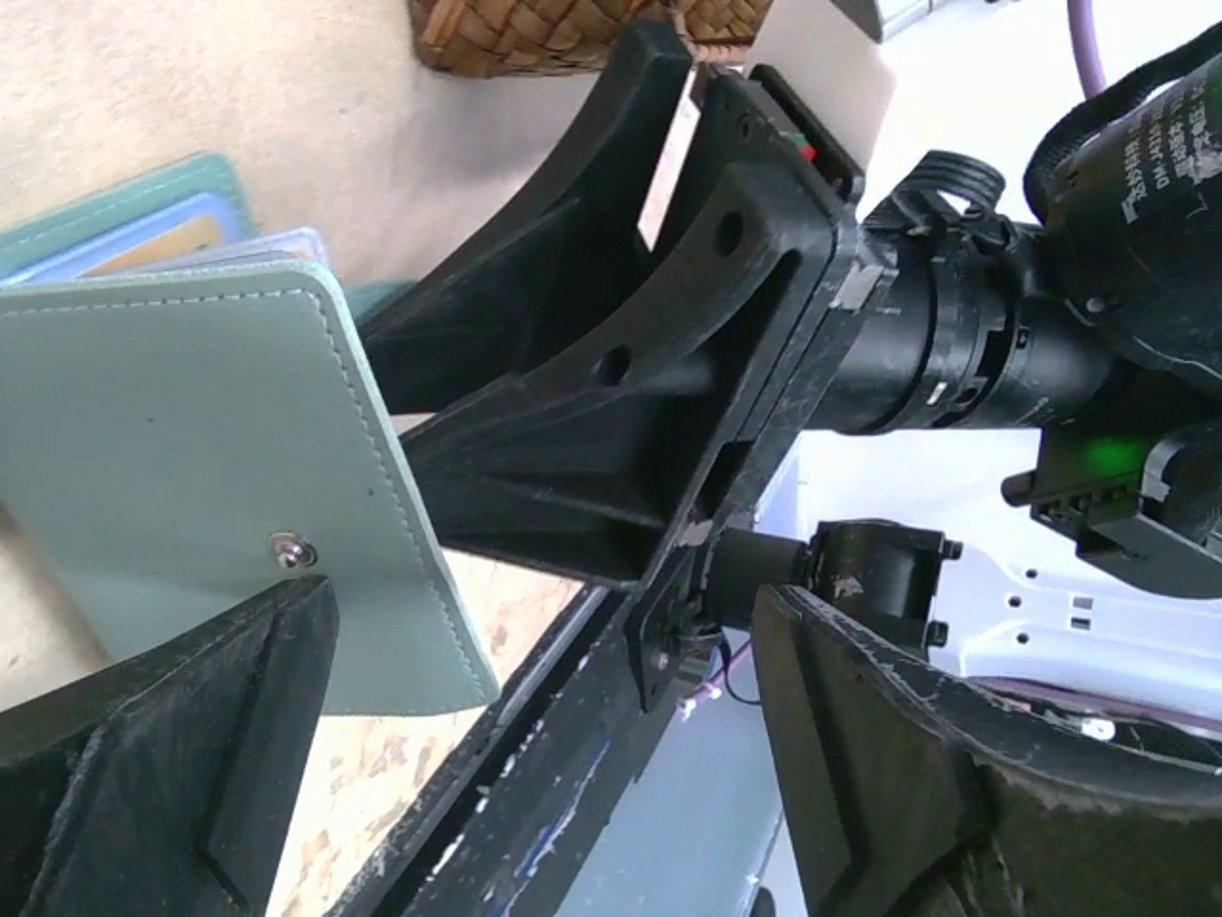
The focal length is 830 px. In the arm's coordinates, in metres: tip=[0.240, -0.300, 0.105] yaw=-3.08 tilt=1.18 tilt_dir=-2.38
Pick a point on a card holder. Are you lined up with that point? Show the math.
Card holder: pixel (184, 440)
Where the gripper would land if lowered straight down: (187, 524)
Offset right in the picture ≈ -0.039 m
Offset up in the picture ≈ 0.030 m
Picture right, in the arm's axes = (cos(yaw), sin(yaw)) = (cos(-3.08), sin(-3.08)) = (-0.998, -0.062)
Picture up, in the arm's axes = (-sin(yaw), cos(yaw)) = (0.062, -0.998)
Move = offset right × picture right + offset up × picture up = -0.039 × (-0.998, -0.062) + 0.030 × (0.062, -0.998) = (0.041, -0.028) m
Goal = tip + move = (0.240, -0.300) + (0.041, -0.028) = (0.281, -0.328) m
Distance to move = √(0.041² + (-0.028)²) = 0.050 m
Lined up (within 0.02 m)? 0.050 ≥ 0.02, so no
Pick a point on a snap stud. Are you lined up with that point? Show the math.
Snap stud: pixel (293, 554)
Where the gripper would land if lowered straight down: (187, 524)
Offset right in the picture ≈ -0.025 m, ignoring height (the point only appears right of the landing spot because of the viewpoint)
Offset up in the picture ≈ 0.009 m, ignoring height (the point only appears below the landing spot because of the viewpoint)
Picture right, in the arm's axes = (cos(yaw), sin(yaw)) = (cos(-3.08), sin(-3.08)) = (-0.998, -0.062)
Picture up, in the arm's axes = (-sin(yaw), cos(yaw)) = (0.062, -0.998)
Move = offset right × picture right + offset up × picture up = -0.025 × (-0.998, -0.062) + 0.009 × (0.062, -0.998) = (0.026, -0.007) m
Goal = tip + move = (0.240, -0.300) + (0.026, -0.007) = (0.266, -0.307) m
Distance to move = √(0.026² + (-0.007)²) = 0.027 m
Lined up (within 0.02 m)? 0.027 ≥ 0.02, so no
